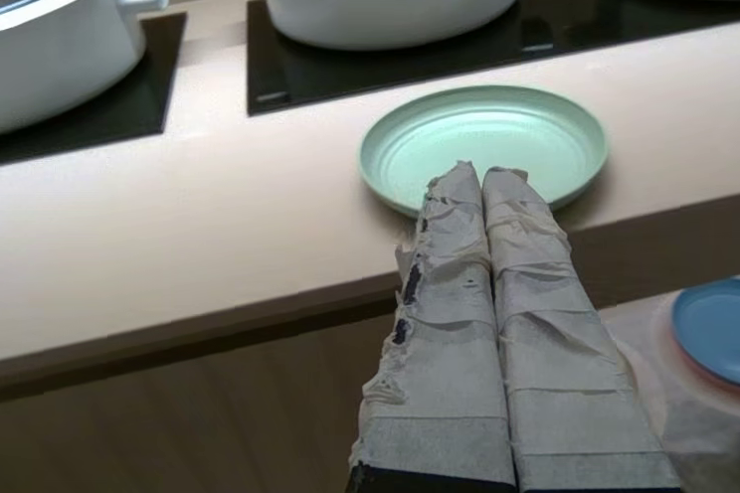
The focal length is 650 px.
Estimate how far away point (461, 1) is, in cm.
71.0
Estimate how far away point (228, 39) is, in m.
0.832
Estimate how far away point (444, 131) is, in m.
0.587
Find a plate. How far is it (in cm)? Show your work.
Pixel: (485, 136)
Endpoints: (358, 157), (606, 141)
Span in pixels = √((606 − 358)² + (157 − 141)²) = 249 px
True span ≈ 20.2 cm
Distance from the camera = focal length × true span ÷ span in pixels = 650 × 20.2 ÷ 249 = 52.7 cm
